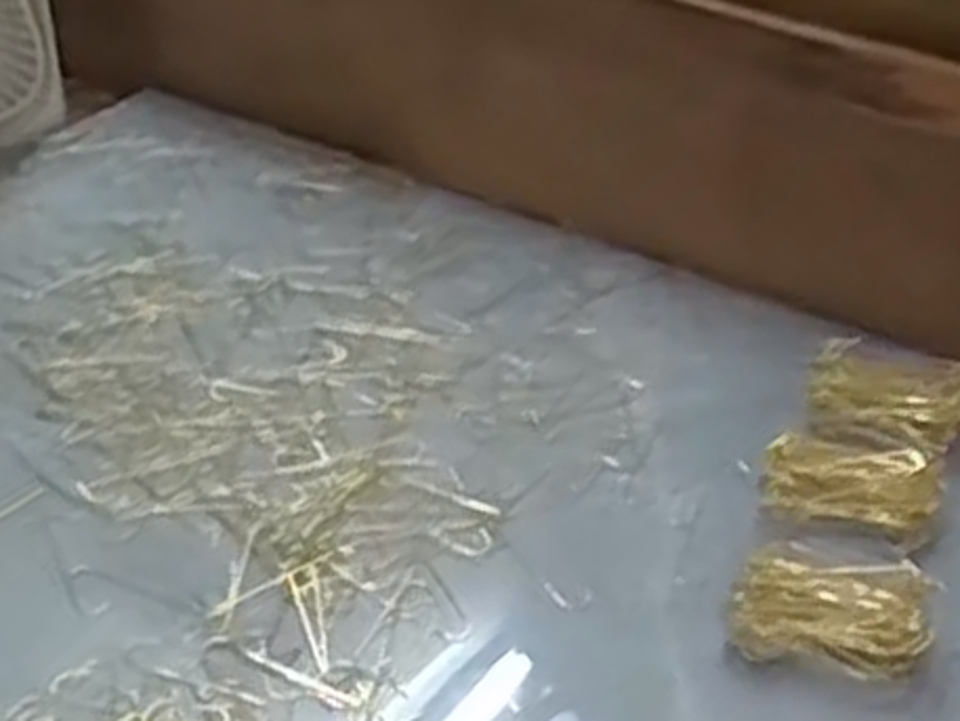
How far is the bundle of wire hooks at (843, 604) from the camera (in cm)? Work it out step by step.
Edges: (729, 600), (933, 629)
Actual size ≈ 7.8 cm
Size in the image = √((933 − 729)² + (629 − 600)²) = 206 px
Focal length ≈ 1470 px
Distance from the camera = focal length × actual size ÷ size in the image = 1470 × 7.8 ÷ 206 = 55.7 cm
